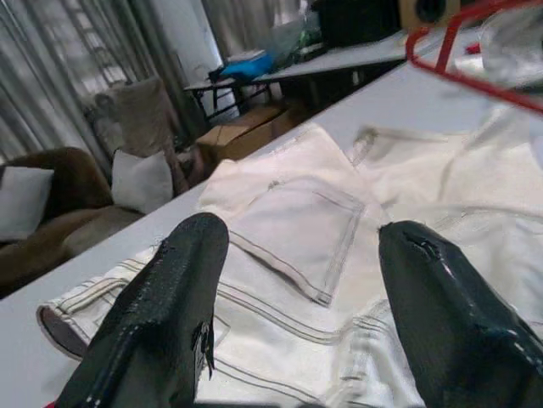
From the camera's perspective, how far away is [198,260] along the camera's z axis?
0.076 metres

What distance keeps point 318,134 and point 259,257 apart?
1.040 ft

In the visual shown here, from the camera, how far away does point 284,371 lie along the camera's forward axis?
20.2 centimetres

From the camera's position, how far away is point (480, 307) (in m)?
0.062

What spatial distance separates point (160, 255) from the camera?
0.250 feet

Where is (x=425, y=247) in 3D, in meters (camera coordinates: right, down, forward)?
(0.034, 0.009, 0.076)

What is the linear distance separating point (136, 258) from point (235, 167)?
31.2 centimetres

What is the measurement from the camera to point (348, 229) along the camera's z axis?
1.032ft

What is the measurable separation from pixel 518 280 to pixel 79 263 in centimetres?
52.4

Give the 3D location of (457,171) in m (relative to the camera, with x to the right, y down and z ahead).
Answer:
(0.207, -0.039, 0.386)

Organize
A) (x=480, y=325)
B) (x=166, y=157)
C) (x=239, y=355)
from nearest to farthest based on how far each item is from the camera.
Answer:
(x=480, y=325), (x=239, y=355), (x=166, y=157)

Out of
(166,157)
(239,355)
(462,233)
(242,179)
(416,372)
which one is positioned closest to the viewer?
(416,372)

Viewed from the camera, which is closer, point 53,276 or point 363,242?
point 363,242

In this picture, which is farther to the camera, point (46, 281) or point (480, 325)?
point (46, 281)

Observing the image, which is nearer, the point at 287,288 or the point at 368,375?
the point at 368,375

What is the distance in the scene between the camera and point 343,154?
0.483 meters

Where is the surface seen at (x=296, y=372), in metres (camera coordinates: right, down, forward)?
(0.013, 0.097, 0.199)

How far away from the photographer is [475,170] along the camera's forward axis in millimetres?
377

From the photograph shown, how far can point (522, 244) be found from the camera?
253 mm

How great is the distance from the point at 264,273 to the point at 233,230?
0.154 ft

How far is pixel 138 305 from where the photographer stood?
61 mm

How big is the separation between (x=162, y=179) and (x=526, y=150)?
1014 mm

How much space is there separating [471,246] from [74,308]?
29.9cm
